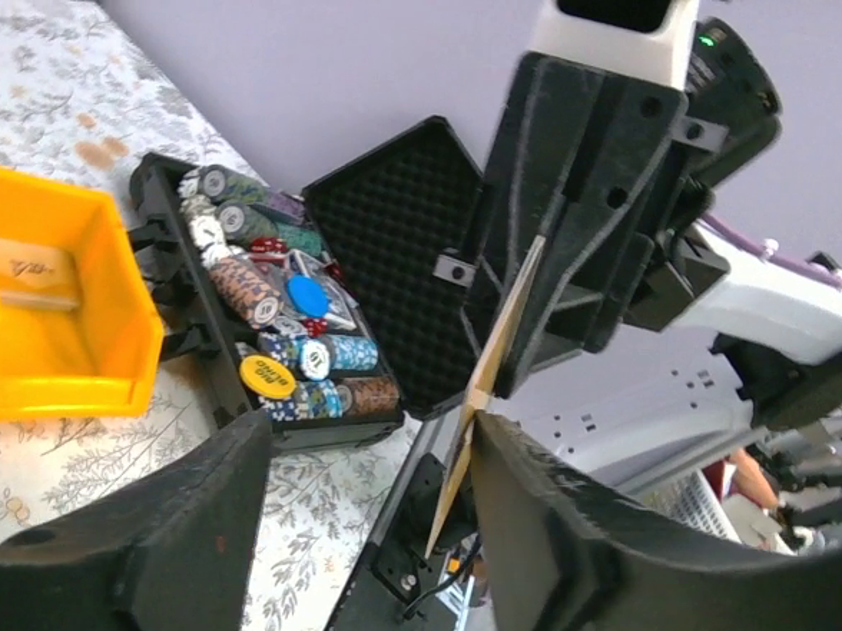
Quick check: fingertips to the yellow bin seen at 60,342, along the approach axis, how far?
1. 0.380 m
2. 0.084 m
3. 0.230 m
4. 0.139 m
3
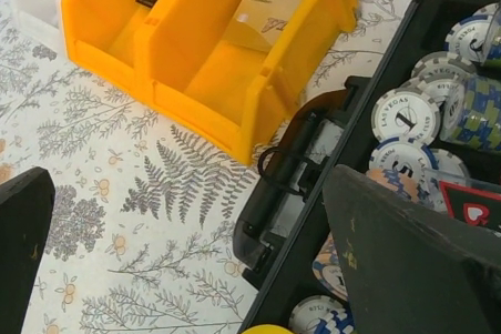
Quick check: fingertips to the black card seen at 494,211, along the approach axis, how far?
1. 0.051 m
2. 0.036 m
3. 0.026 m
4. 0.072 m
2
